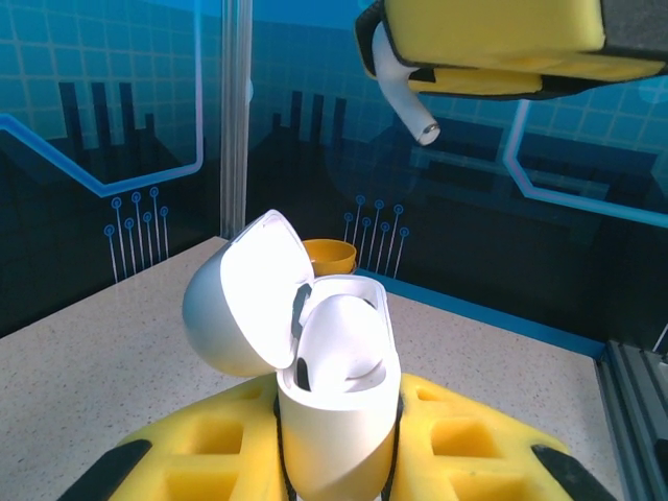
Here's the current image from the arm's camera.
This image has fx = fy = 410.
**Question:** Which of the white charging case at pixel (336, 403) and the surface at (195, 129) is at the greater distance from the camera?
**Answer:** The surface at (195, 129)

**Question:** Need depth of the surface at (239, 109) from the camera. (Unit: inches)
**Answer:** About 30 inches

**Question:** How far apart are the surface at (271, 180) and the white charging case at pixel (336, 403) in real space, point to point? (Unit: inches)
**Answer:** About 31 inches

**Question:** Is the camera closer to the surface at (383, 359) than to the surface at (410, 111)?
**Answer:** Yes

**Question:** What's the camera's distance to the surface at (271, 180)? (Unit: inches)
**Answer:** About 32 inches

**Question:** How far is the surface at (509, 167) from me, looking through this camera? (Unit: inches)
**Answer:** About 25 inches

